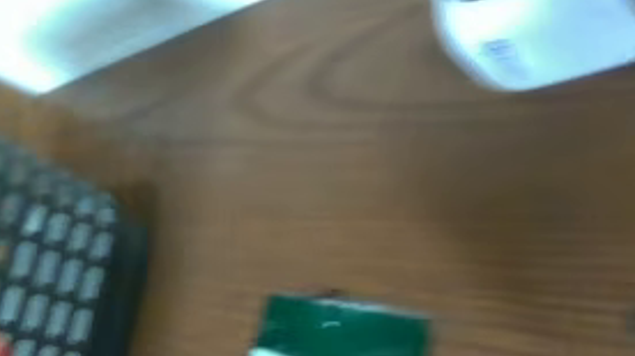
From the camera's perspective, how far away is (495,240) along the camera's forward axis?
41.7 cm

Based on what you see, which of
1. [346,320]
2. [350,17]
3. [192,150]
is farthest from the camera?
[192,150]

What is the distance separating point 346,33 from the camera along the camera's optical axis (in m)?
0.570

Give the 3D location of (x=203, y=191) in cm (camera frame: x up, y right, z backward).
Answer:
(-1.2, -9.8, -63.0)

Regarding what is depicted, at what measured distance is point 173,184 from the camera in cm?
66.9

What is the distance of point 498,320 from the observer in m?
0.399

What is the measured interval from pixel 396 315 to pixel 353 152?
0.126 meters

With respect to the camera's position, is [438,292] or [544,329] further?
[438,292]

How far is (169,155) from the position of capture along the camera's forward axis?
690 millimetres

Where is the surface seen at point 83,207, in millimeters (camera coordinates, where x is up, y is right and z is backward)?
(-25, -196, -604)

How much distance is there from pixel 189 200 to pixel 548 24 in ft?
1.146

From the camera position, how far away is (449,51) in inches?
19.26

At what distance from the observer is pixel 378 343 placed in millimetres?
437

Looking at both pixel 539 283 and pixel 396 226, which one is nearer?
pixel 539 283

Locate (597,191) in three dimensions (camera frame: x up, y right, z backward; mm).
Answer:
(-7, 131, -387)

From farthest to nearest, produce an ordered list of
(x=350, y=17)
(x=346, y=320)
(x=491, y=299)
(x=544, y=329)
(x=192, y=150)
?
(x=192, y=150) → (x=350, y=17) → (x=346, y=320) → (x=491, y=299) → (x=544, y=329)

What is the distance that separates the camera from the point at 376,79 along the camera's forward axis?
529 mm

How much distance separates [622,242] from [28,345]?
16.38 inches

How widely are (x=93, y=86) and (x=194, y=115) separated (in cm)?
26.6

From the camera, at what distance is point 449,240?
17.17 inches

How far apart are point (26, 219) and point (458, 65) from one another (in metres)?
0.338

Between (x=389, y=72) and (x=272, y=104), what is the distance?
0.389 feet

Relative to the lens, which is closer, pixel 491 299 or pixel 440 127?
pixel 491 299
